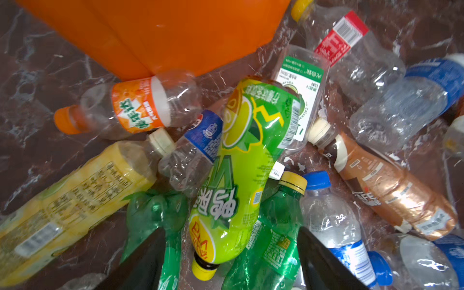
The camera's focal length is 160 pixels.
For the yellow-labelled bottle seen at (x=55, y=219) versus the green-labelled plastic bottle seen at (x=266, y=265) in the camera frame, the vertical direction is up.
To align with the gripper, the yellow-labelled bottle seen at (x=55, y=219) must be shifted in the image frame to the right.
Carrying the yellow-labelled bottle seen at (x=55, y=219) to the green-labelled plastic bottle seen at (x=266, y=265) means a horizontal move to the right in the frame.
